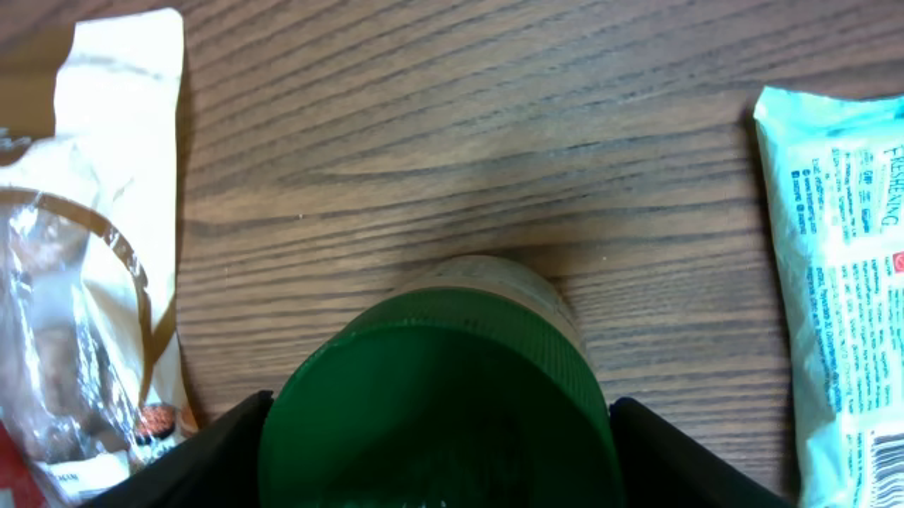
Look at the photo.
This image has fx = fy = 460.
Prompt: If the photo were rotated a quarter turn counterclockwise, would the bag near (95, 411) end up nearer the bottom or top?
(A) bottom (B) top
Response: A

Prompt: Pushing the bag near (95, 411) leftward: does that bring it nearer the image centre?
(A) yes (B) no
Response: B

